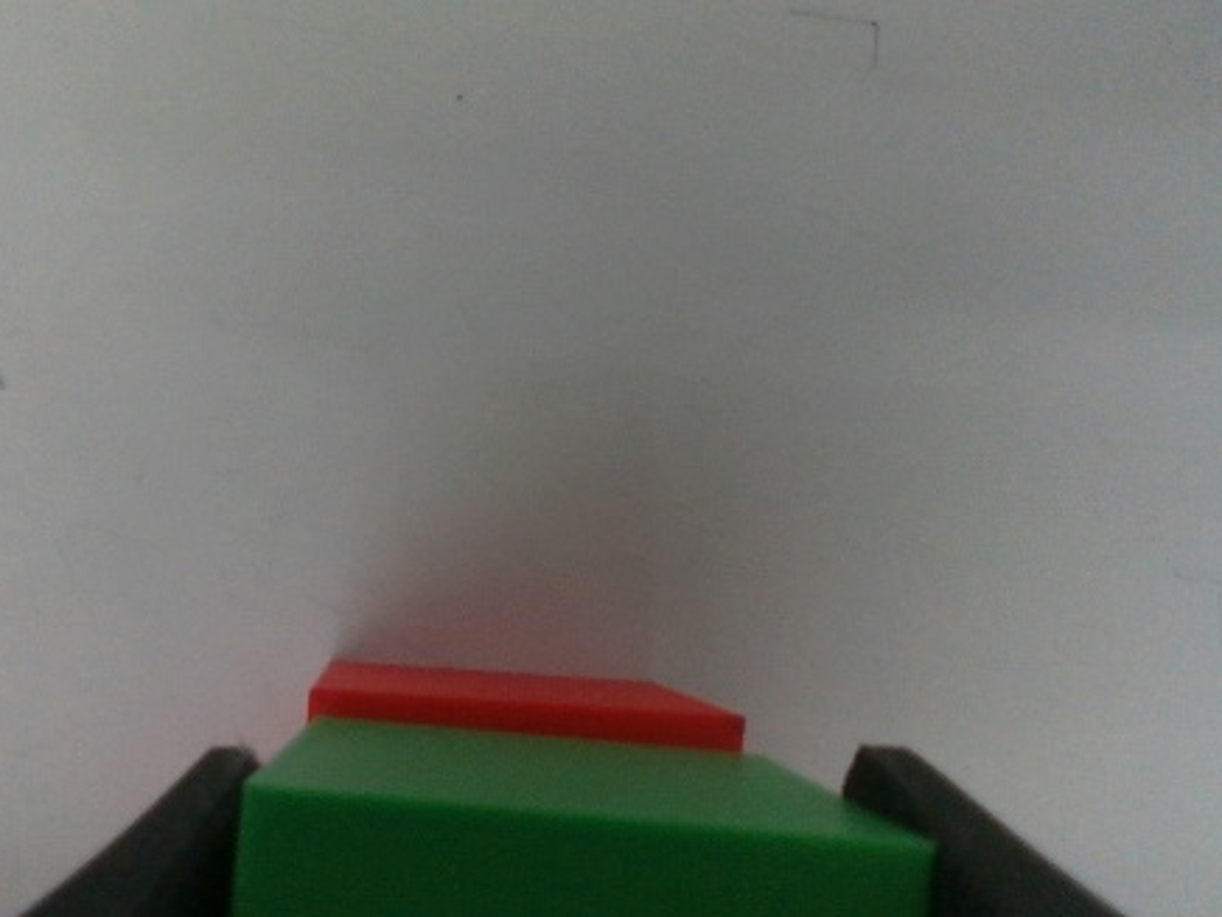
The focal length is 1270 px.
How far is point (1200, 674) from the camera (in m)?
0.201
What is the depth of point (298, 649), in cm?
19.2
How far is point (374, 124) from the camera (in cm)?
19.4
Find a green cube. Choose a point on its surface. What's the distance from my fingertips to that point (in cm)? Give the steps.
Where the fingertips would meet: at (547, 840), depth: about 11.9 cm
Green cube: at (486, 870), depth: about 10.6 cm
Ahead = object depth - fingertip depth = 10.6 - 11.9 = -1.3 cm
Right of the fingertips: about -0.6 cm
Down from the fingertips: about -0.1 cm
Distance = sqrt(ahead^2 + right^2 + down^2) = sqrt((-1.3)^2 + (-0.6)^2 + (-0.1)^2) = 1.4 cm
